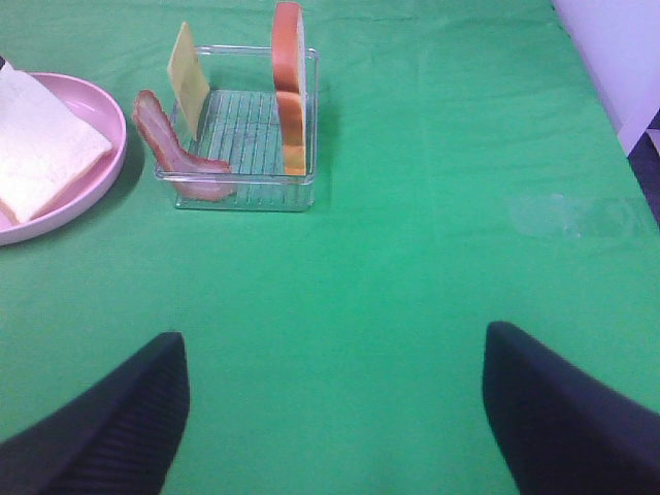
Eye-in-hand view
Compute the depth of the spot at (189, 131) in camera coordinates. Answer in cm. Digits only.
50.4
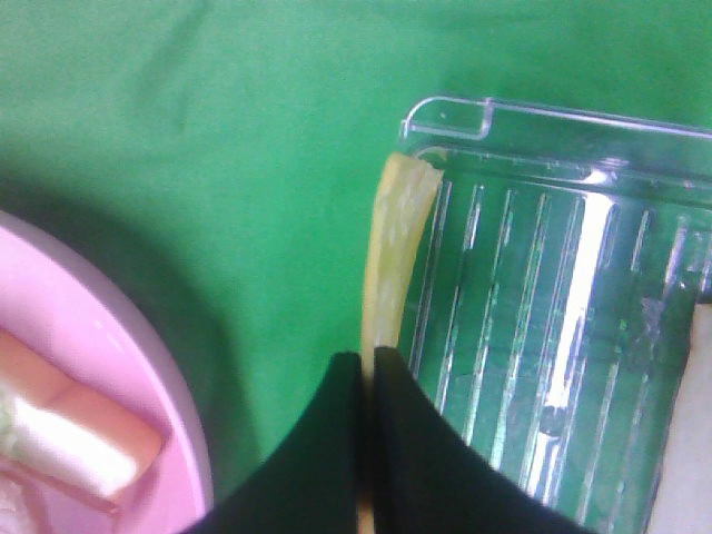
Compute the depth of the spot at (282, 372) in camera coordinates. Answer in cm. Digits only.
19.6
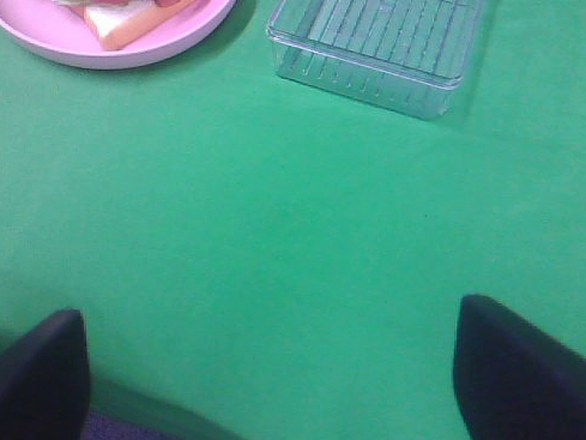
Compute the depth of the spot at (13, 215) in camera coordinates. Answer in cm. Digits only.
37.7
